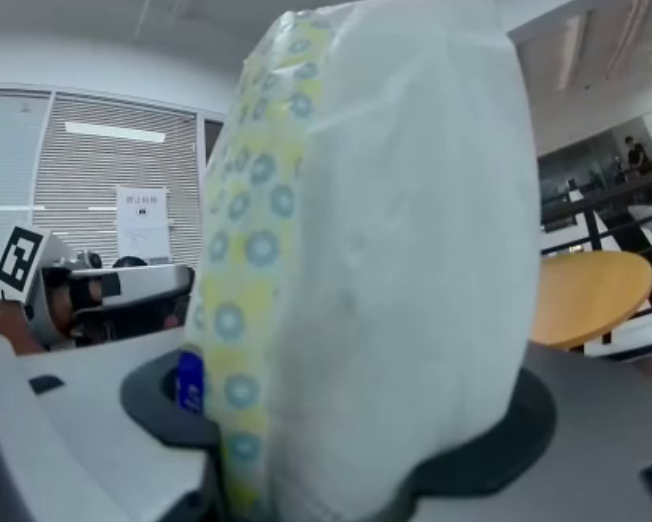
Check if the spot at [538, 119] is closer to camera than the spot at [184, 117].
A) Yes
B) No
B)
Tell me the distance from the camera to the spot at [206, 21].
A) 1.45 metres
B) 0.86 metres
A)
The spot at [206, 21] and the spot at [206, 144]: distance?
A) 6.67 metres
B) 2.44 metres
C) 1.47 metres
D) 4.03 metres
C)
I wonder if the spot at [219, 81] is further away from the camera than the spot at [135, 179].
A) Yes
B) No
A)
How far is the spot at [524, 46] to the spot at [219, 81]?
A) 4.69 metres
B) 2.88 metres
A)
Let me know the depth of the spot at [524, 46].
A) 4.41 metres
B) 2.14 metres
B)
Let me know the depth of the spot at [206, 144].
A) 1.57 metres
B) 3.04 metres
A)
